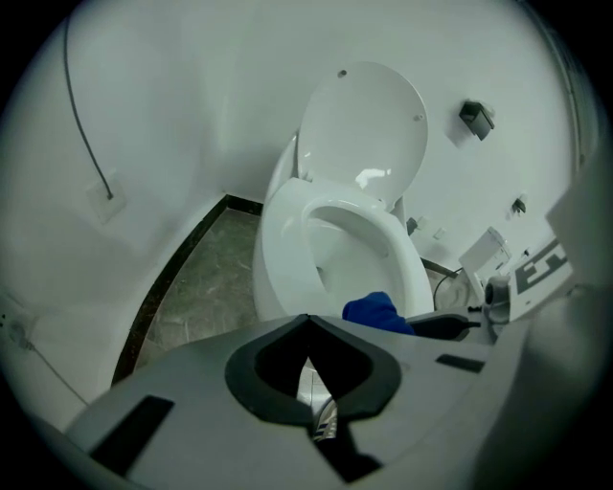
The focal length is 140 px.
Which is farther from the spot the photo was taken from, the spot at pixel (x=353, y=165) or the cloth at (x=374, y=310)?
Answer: The spot at pixel (x=353, y=165)
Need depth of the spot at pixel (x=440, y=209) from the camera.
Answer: ~0.746 metres
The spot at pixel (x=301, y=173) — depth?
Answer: ~0.368 metres
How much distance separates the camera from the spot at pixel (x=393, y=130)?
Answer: ~0.313 metres
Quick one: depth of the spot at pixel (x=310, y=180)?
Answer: ~0.367 metres
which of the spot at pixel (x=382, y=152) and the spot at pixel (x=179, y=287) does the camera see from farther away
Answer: The spot at pixel (x=179, y=287)
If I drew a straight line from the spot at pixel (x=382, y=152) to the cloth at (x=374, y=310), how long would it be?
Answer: ~0.427 metres
